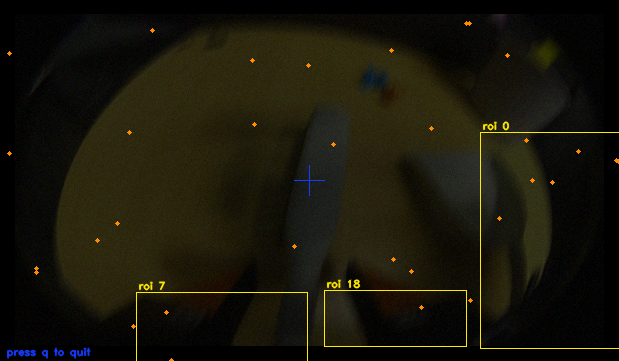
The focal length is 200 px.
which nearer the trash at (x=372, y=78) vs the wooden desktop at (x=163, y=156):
the wooden desktop
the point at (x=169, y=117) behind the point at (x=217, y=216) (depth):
4.5 centimetres
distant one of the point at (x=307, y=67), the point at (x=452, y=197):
the point at (x=307, y=67)
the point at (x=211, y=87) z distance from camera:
24.2 centimetres
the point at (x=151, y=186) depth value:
17.3 centimetres
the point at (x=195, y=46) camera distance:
30.2 centimetres
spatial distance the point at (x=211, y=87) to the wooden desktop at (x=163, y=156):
14.1 centimetres
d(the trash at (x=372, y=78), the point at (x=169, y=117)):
31.7 centimetres
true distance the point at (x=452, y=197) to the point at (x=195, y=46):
59.1 centimetres
